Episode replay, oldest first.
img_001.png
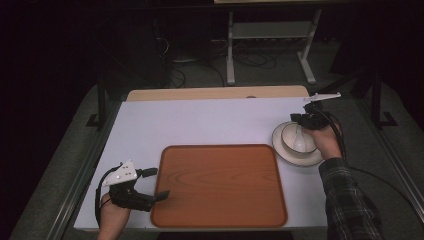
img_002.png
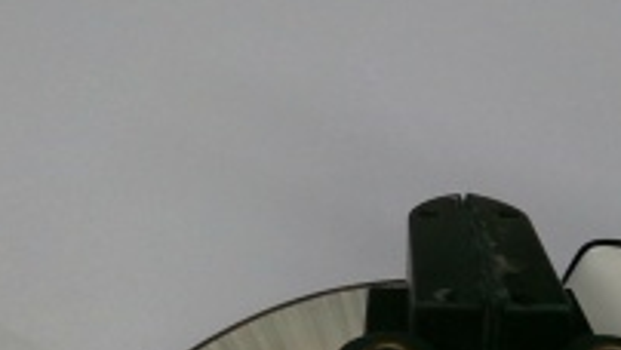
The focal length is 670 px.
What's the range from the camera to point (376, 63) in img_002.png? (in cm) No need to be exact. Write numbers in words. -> twenty-five centimetres
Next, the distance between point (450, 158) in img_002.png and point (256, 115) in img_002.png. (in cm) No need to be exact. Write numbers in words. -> seven centimetres
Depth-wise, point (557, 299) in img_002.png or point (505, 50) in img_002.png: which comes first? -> point (557, 299) in img_002.png
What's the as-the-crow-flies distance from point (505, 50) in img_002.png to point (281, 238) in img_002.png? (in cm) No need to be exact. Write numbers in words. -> eleven centimetres
